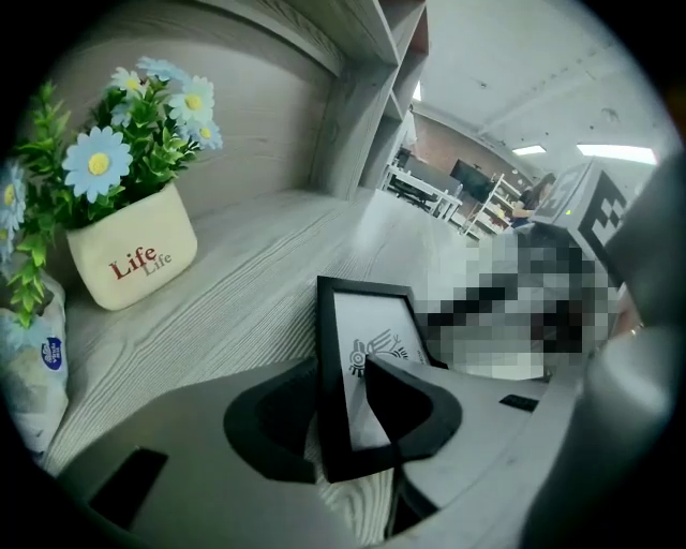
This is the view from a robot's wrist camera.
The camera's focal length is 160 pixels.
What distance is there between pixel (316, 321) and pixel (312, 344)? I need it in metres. 0.020
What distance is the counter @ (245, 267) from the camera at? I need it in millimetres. 152
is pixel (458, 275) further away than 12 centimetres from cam yes
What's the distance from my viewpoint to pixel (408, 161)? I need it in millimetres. 1990
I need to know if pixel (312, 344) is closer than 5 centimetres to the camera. no
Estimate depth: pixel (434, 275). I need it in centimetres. 25.2
